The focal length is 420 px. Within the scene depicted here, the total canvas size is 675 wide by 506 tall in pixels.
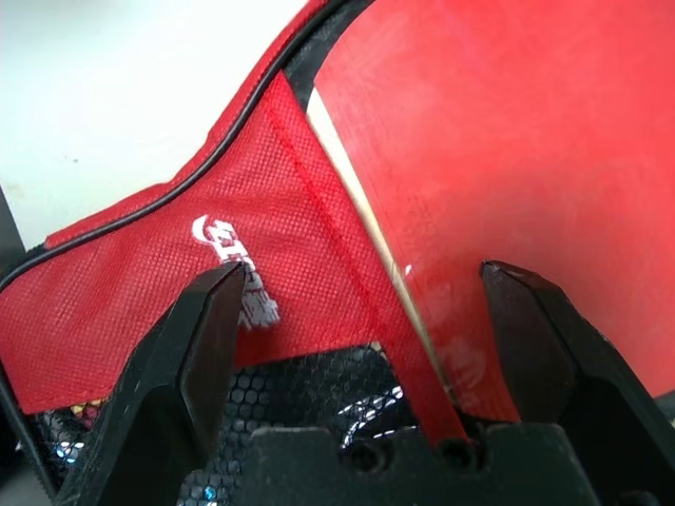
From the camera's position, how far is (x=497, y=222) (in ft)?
0.42

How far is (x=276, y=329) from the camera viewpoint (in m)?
0.13

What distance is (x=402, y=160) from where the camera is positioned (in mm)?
126

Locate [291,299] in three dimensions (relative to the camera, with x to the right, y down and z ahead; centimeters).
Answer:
(-1.2, 1.4, 12.4)

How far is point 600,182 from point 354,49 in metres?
0.08

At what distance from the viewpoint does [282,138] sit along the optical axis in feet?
0.41

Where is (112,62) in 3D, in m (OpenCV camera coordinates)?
(-0.077, -0.066, 0.144)

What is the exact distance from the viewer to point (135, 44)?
0.14 metres

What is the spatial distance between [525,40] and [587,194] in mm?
50

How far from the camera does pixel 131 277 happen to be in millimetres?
125

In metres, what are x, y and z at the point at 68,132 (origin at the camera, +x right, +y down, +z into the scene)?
(-0.092, -0.042, 0.144)

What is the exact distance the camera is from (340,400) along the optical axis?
13.1 cm

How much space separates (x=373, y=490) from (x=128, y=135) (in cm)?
13.6

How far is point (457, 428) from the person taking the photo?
0.12 m

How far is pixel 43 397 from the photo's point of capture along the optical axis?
0.12 meters

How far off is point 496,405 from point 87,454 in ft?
0.37

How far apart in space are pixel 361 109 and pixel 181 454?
102mm

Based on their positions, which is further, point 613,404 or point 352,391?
point 352,391

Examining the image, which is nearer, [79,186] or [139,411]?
[139,411]

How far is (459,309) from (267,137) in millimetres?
80
